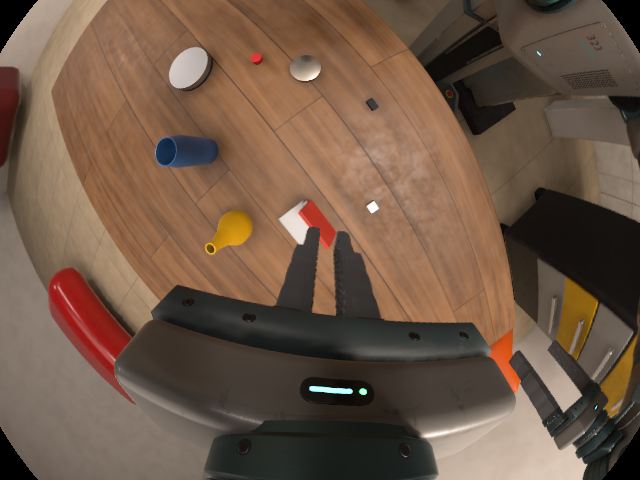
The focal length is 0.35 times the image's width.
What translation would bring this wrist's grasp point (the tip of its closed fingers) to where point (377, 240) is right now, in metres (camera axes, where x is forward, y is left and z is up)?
(0.346, -0.140, 0.000)

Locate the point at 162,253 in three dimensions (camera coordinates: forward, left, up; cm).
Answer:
(57.9, 49.4, -4.2)

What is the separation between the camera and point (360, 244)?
0.559 m

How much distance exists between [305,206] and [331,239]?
85mm

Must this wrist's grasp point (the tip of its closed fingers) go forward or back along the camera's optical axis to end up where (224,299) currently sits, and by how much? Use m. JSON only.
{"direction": "back", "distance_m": 0.133}

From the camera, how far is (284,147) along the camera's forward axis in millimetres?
478

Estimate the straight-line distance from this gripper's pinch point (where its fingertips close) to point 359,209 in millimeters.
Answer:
340

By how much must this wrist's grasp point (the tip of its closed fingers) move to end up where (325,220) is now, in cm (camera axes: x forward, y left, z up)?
(25.6, -0.5, 4.2)

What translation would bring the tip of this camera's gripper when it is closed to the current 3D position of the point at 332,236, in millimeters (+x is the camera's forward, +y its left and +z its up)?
(251, -19, 8)

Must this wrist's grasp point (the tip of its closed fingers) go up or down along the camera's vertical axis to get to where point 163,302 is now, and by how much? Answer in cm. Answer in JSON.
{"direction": "down", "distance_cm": 2.2}

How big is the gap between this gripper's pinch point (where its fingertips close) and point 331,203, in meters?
0.328

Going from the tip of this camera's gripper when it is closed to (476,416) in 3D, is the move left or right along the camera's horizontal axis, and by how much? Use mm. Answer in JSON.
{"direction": "right", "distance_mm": 38}

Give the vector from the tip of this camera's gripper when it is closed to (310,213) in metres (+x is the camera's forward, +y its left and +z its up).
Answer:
(0.222, 0.025, 0.052)

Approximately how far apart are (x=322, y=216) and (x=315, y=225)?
0.144 ft

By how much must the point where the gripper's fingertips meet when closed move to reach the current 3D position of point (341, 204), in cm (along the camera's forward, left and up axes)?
(31.6, -4.5, 8.5)

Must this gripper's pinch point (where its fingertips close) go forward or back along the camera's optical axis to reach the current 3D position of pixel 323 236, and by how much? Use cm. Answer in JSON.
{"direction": "forward", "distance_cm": 22.4}

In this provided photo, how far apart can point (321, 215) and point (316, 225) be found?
40 mm

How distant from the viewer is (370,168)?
0.493 meters

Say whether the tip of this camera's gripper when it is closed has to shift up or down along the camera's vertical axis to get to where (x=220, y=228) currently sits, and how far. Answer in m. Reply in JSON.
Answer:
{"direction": "up", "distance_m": 0.026}

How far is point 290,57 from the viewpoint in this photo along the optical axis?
0.398 metres
